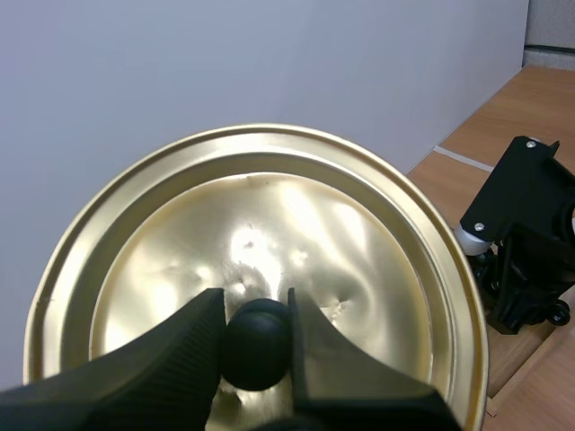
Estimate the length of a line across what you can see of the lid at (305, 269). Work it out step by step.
Actual size: about 15.9 cm
Endpoints: (60, 243), (474, 287)
Size in pixels = sqrt((474 - 60)^2 + (287 - 243)^2) = 416 px
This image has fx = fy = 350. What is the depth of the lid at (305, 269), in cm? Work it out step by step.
Depth = focal length * actual size / size in pixels = 350 * 15.9 / 416 = 13.4 cm
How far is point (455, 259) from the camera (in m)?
0.133
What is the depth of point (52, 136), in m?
0.281
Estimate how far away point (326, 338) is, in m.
0.080
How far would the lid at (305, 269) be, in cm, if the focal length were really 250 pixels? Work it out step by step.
Depth = focal length * actual size / size in pixels = 250 * 15.9 / 416 = 9.6 cm
